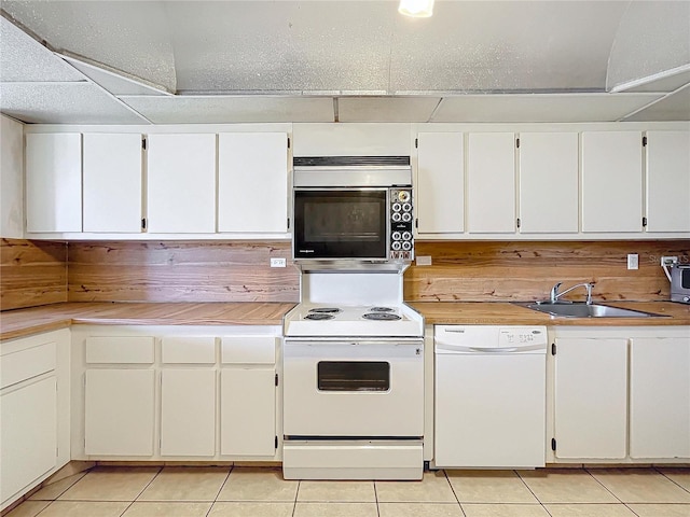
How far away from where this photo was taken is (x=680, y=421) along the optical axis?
6.58 feet

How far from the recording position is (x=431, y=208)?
2359 mm

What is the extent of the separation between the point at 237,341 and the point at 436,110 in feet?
5.55

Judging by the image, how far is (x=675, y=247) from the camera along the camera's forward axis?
8.70 feet

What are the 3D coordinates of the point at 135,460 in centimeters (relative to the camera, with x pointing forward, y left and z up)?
(207, 113, -108)

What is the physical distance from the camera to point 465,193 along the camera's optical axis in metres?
2.36

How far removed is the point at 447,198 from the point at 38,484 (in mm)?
2612

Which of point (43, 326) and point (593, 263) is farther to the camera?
point (593, 263)

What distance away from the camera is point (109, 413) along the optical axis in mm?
2033

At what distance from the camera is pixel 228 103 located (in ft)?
6.88

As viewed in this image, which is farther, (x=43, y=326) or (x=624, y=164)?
(x=624, y=164)

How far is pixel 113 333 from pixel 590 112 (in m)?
2.91

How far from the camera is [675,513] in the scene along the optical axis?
70.1 inches

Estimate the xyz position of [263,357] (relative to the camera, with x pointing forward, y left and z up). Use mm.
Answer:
(2037, 431, -522)

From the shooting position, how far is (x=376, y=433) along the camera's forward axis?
201 cm

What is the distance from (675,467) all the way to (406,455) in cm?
152

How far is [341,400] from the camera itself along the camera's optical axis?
6.58 feet

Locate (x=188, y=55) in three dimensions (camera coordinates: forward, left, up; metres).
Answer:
(1.90, 0.77, 1.00)

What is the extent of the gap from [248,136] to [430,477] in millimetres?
2206

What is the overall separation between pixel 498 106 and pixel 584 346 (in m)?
1.37

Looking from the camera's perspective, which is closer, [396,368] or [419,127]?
[396,368]
